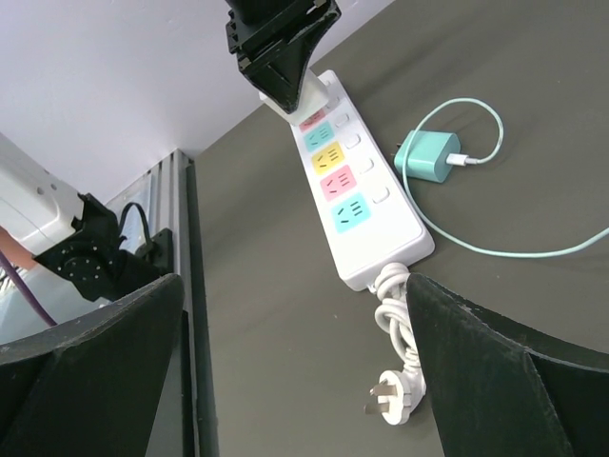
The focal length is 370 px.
If detections are sorted by top-left-origin y in descending order, which comes first, the power strip or the pale teal cube-shaped plug adapter? Answer: the power strip
If the items were listed from top to bottom as they appear in the image, would the pale teal cube-shaped plug adapter come after the power strip? Answer: no
